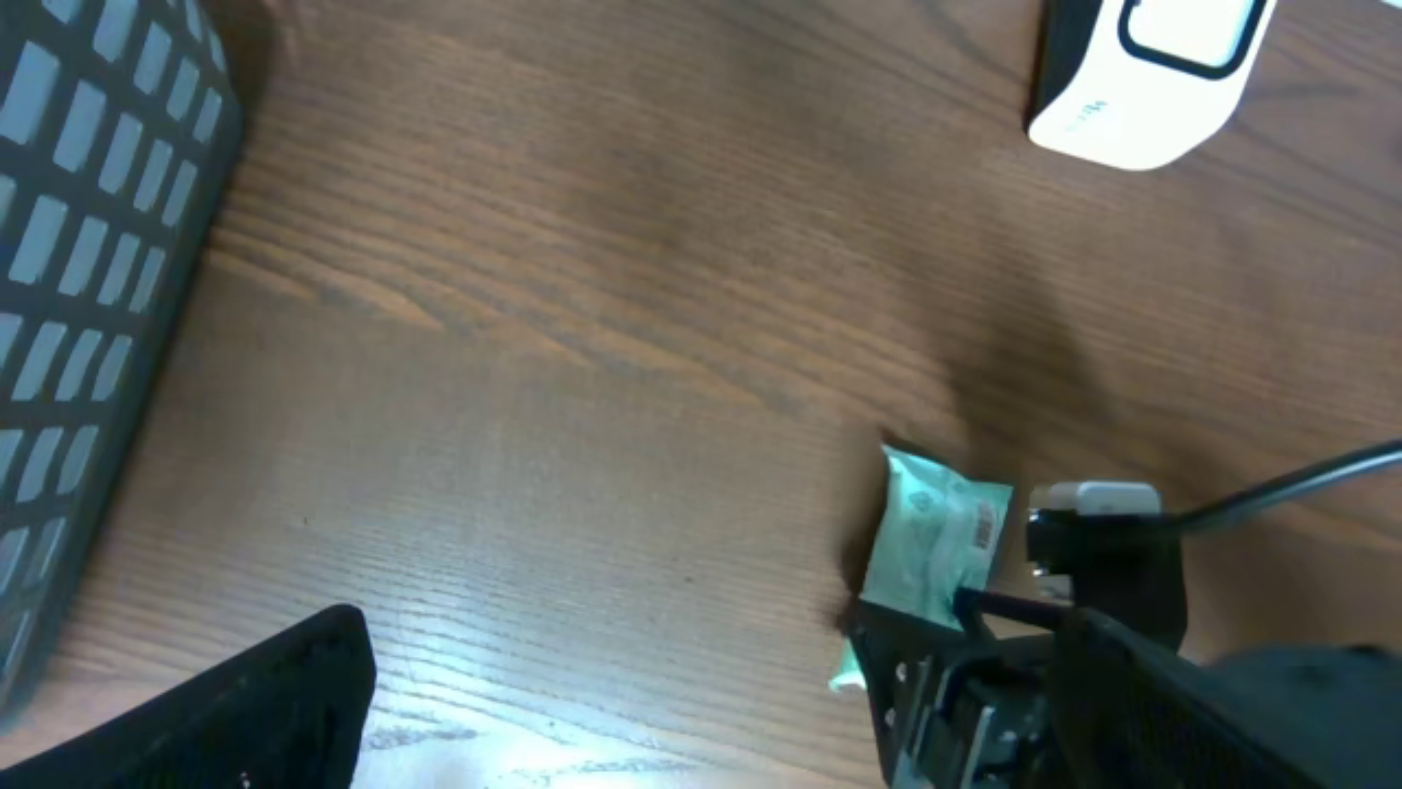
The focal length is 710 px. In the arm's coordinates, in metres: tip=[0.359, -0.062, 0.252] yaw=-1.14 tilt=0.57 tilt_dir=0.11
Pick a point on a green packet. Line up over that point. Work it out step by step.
Green packet: at (947, 511)
Spot straight below the gripper: (596, 506)
Gap right in the image: about 0.180 m
Gap up in the image: about -0.002 m
Image right, in the arm's axes = (cos(yaw), sin(yaw)) = (cos(-1.14), sin(-1.14)) = (0.418, -0.909)
Image up, in the arm's axes = (-sin(yaw), cos(yaw)) = (0.909, 0.418)
Move = gap right * image right + gap up * image up = 0.180 * (0.418, -0.909) + (-0.002) * (0.909, 0.418) = (0.073, -0.164) m
Goal = tip + move = (0.359, -0.062) + (0.073, -0.164) = (0.432, -0.226) m
Length of the move = sqrt(0.073^2 + (-0.164)^2) = 0.180 m
Already lined up (within 0.02 m)? 0.180 >= 0.02, so no
